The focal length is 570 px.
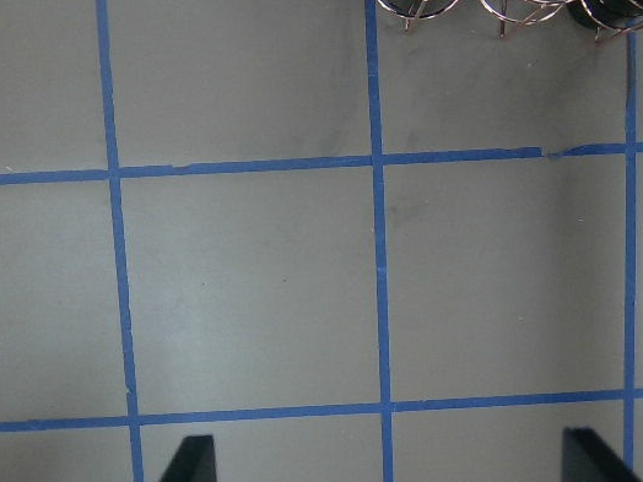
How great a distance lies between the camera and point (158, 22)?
0.514 metres

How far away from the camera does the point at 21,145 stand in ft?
1.741

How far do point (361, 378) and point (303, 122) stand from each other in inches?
9.82

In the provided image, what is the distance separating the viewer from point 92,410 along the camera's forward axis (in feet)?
1.834

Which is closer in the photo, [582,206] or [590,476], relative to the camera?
[590,476]

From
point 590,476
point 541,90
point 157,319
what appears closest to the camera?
point 590,476

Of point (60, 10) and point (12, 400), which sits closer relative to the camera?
point (60, 10)

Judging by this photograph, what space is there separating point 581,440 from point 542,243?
42.3cm

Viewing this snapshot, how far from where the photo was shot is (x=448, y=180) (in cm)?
52.3

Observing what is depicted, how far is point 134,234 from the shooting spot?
0.537 m

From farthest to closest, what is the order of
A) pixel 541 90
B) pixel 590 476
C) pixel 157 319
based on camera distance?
pixel 157 319 → pixel 541 90 → pixel 590 476

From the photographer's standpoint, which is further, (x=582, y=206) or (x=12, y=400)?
(x=12, y=400)

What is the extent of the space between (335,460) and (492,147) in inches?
13.25

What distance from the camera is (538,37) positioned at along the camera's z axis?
1.655 feet

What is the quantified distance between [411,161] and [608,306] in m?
0.235

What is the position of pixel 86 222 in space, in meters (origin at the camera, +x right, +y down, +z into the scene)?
(-0.218, -0.017, 0.538)

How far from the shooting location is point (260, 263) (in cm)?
53.7

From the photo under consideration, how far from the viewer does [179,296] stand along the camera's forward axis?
0.543m

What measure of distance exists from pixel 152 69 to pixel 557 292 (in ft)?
1.412

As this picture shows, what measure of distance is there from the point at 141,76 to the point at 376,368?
0.348 m

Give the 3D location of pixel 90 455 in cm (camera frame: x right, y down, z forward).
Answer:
(-22.4, 20.9, 56.4)

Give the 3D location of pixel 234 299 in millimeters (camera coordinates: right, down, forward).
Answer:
(-82, 56, 542)

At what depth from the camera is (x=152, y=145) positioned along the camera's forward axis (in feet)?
1.729
